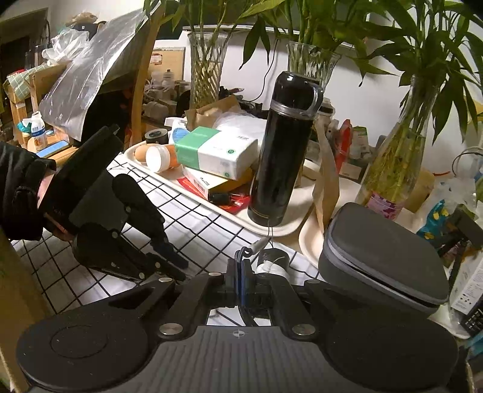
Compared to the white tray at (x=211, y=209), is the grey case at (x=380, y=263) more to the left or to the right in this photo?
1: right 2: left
1
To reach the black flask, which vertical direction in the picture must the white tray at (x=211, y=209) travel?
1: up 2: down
1
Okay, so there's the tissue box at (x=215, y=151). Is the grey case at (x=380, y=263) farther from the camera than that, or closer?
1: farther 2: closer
2
